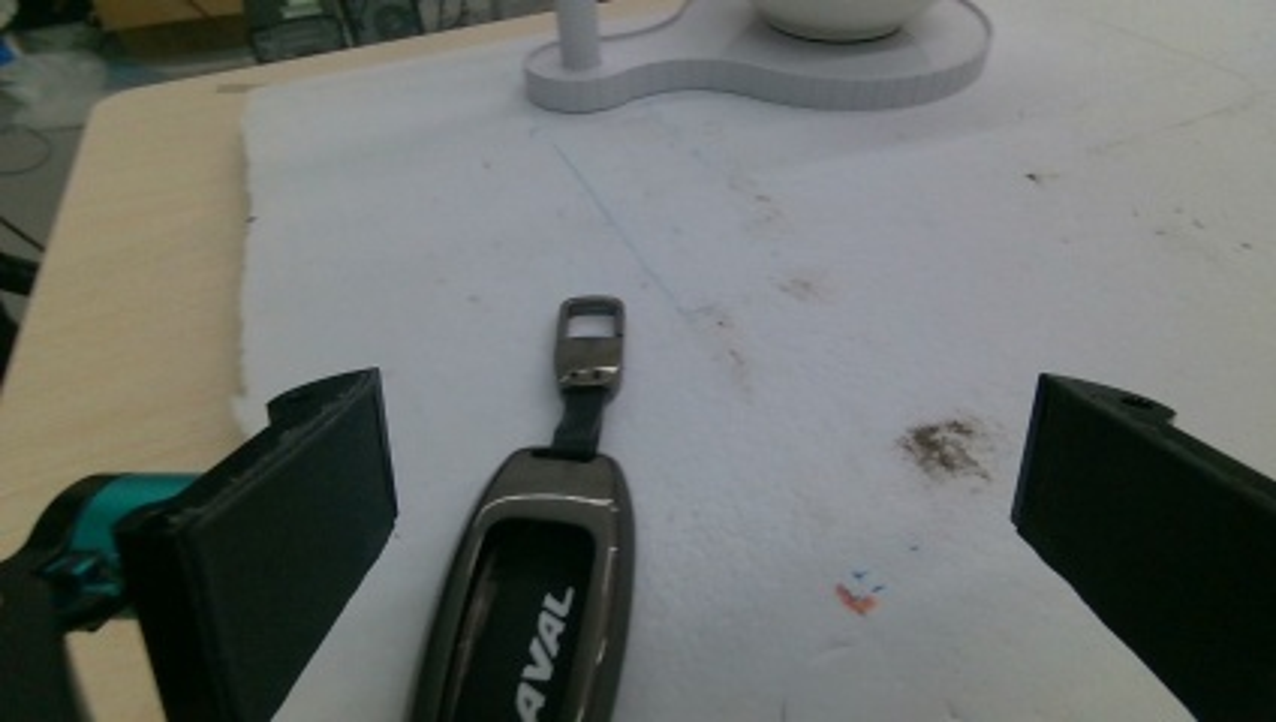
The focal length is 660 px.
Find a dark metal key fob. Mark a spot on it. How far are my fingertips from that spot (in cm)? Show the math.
Where the fingertips would meet: at (693, 404), depth ~ 11.4 cm
Dark metal key fob: at (525, 651), depth ~ 13.5 cm
Ahead = object depth - fingertip depth = 13.5 - 11.4 = 2.1 cm
Right of the fingertips ~ -3.3 cm
Down from the fingertips ~ 5.3 cm
Total distance = sqrt(ahead**2 + right**2 + down**2) = sqrt(2.1**2 + (-3.3)**2 + 5.3**2) = 6.6 cm
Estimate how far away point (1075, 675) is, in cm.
13.8
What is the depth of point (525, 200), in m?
0.27
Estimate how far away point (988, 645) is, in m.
0.14
